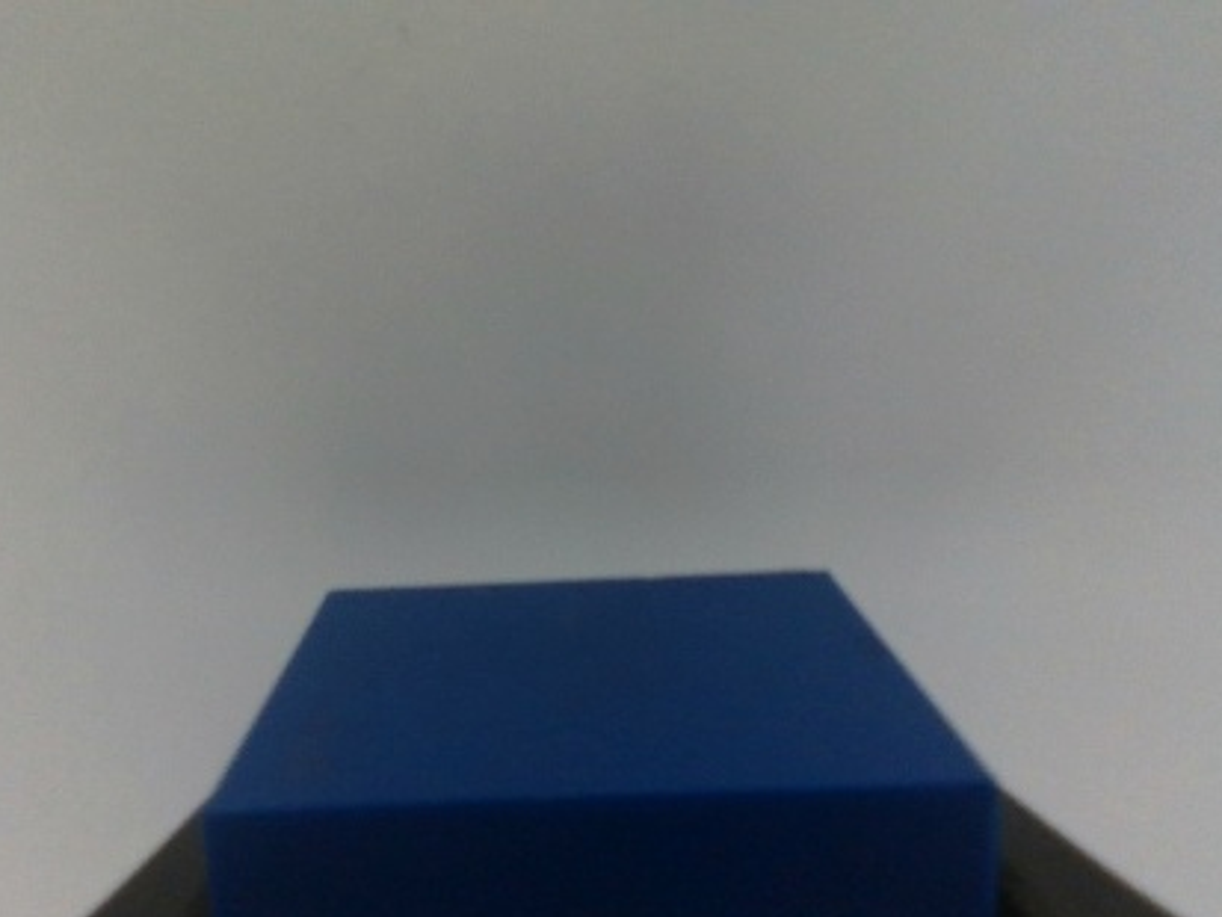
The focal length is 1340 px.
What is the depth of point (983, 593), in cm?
19.2
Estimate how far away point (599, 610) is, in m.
0.168
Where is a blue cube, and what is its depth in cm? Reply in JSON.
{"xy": [599, 814], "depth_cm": 10.0}
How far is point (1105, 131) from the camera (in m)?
0.179
